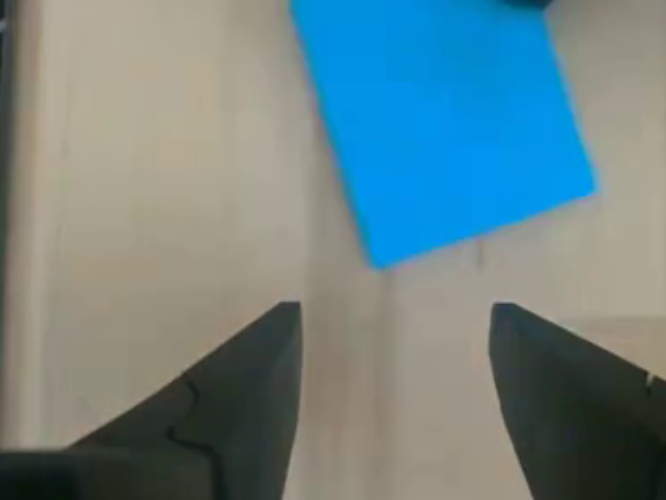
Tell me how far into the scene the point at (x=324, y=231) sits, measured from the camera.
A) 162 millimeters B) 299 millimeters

A

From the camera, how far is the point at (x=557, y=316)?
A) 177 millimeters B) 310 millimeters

A

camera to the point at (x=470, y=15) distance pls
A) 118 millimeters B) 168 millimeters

B

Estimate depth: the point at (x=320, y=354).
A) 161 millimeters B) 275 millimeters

A

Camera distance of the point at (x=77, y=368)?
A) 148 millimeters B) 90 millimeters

A

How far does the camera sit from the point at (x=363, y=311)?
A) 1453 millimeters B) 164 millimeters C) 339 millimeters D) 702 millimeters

B

